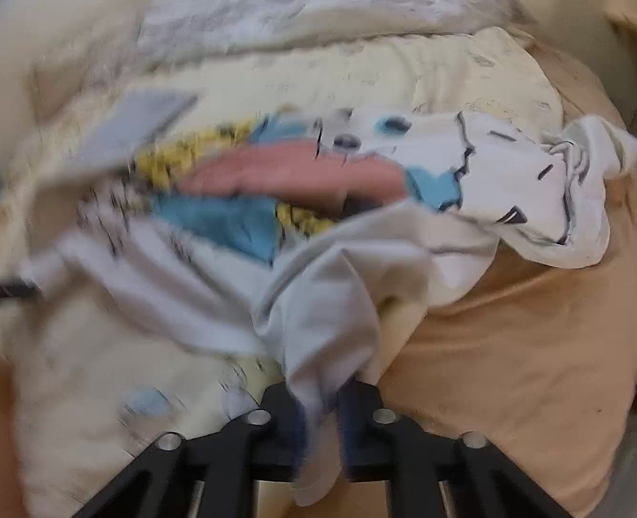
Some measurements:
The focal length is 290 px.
The estimated depth of point (400, 335) from the camera is 5.2 inches.
The estimated depth of the crumpled white cartoon-print T-shirt at (321, 261) from the camera is 4.8 inches.
The estimated depth of point (157, 422) from the camera is 5.3 inches.
The estimated depth of point (126, 455) from the camera is 4.8 inches.
The estimated depth of point (359, 102) from the camera is 11.1 inches.
The estimated depth of point (480, 356) from the camera is 5.2 inches.
The distance of point (157, 422) from the crumpled white cartoon-print T-shirt at (321, 261) is about 5.4 inches.
